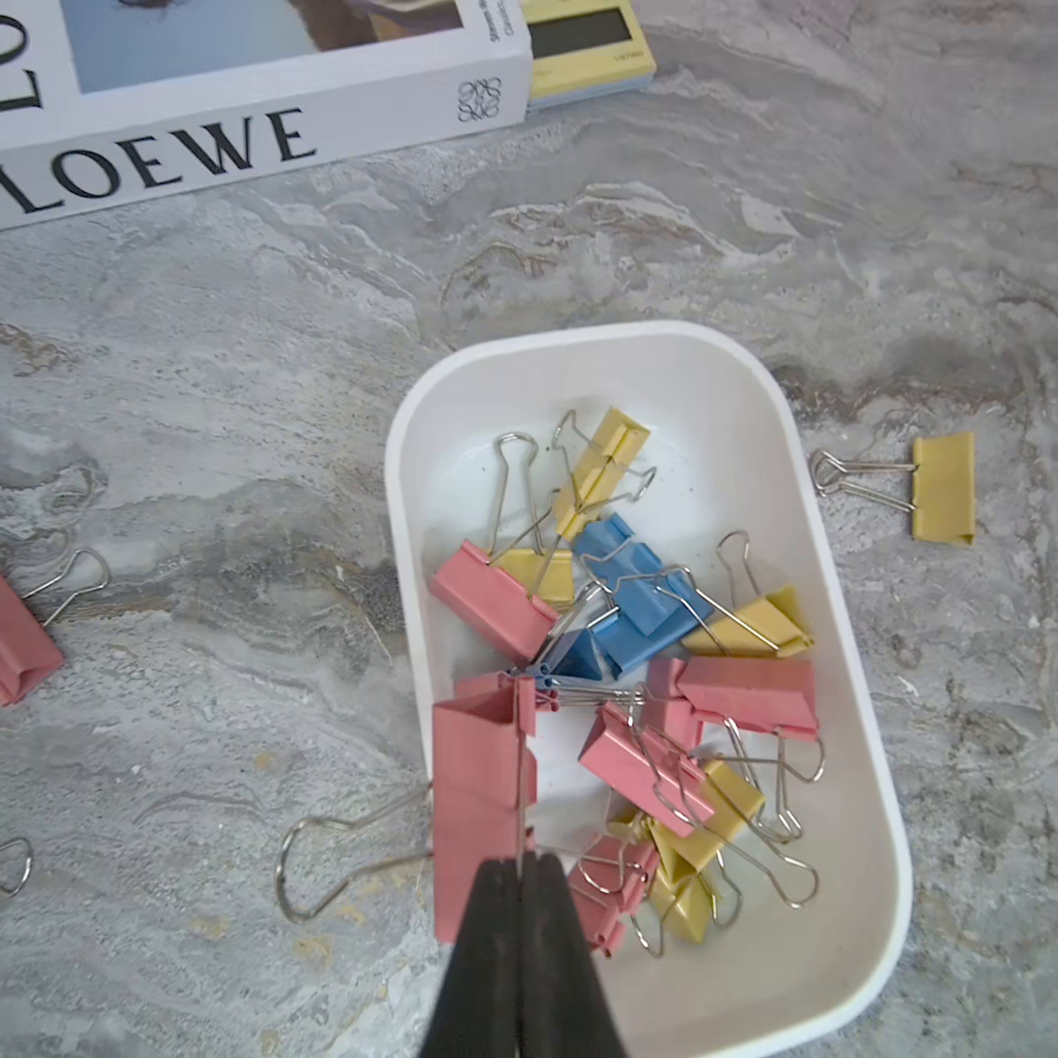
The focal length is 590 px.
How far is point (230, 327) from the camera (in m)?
0.28
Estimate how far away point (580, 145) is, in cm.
32.1
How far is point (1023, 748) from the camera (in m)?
0.29
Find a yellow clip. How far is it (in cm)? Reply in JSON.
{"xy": [618, 438], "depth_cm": 24.0}
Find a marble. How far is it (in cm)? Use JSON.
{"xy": [1012, 214], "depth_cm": 34.4}
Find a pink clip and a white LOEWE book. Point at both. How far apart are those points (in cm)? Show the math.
Pink clip: at (512, 619), depth ~ 23.5 cm
White LOEWE book: at (78, 104), depth ~ 25.1 cm
Offset across the image ~ 27.4 cm
Depth offset = 25.1 - 23.5 = 1.6 cm
Straight-line distance = sqrt(offset across the image**2 + depth offset**2) = sqrt(27.4**2 + 1.6**2) = 27.4 cm
